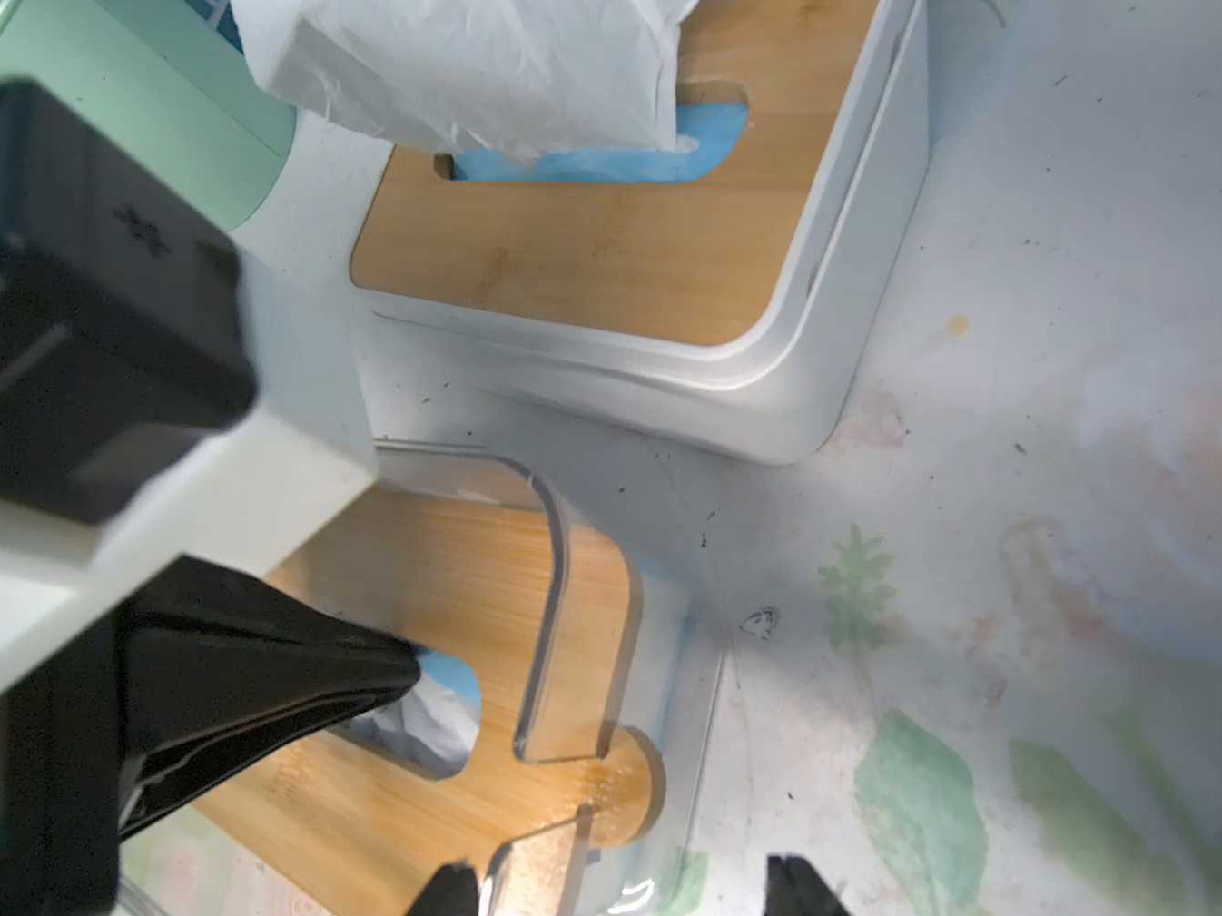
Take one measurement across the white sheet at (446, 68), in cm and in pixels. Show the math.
Real size: about 11.6 cm
Edge pixels: (249, 68), (677, 68)
Apparent size = 677 - 249 = 428 px
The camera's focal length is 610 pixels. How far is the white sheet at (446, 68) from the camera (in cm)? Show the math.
Distance from the camera = focal length * real size / apparent size = 610 * 11.6 / 428 = 16.5 cm
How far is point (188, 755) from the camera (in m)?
0.126
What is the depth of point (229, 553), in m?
0.082
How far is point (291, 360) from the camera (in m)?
0.081
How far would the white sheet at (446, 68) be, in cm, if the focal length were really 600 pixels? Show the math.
Distance from the camera = focal length * real size / apparent size = 600 * 11.6 / 428 = 16.3 cm
